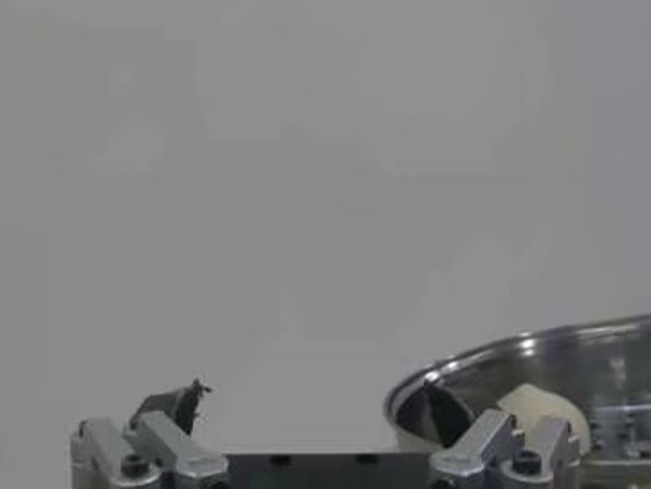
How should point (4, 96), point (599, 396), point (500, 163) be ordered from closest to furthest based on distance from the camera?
point (599, 396) → point (4, 96) → point (500, 163)

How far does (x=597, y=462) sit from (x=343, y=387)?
1.515 feet

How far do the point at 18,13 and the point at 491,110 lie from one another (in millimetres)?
547

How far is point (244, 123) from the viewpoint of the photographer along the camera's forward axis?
0.68m

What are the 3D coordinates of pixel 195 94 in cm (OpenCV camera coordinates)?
(-14.8, -16.9, 66.7)

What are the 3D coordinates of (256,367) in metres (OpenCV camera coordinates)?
(-0.081, 0.144, 0.689)

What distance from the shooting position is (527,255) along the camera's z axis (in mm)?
723

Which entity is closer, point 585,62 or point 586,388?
point 586,388

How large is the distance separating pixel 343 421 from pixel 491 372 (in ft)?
0.86

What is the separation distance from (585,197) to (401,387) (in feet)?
1.37

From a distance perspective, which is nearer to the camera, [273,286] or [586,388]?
[586,388]

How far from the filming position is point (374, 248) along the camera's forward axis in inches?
27.56

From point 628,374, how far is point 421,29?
0.43 m

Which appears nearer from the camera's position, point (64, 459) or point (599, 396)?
point (599, 396)

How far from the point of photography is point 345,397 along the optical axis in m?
0.70

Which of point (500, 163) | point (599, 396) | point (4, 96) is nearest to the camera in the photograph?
point (599, 396)

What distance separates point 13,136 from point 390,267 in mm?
453

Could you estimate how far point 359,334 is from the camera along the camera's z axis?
70.3 centimetres

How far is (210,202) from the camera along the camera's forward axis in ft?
2.21

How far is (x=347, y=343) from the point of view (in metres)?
0.70

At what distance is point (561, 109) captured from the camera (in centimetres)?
72.6

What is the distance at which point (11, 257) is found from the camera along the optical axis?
644 mm

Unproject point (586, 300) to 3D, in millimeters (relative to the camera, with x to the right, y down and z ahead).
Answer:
(313, 68, 734)
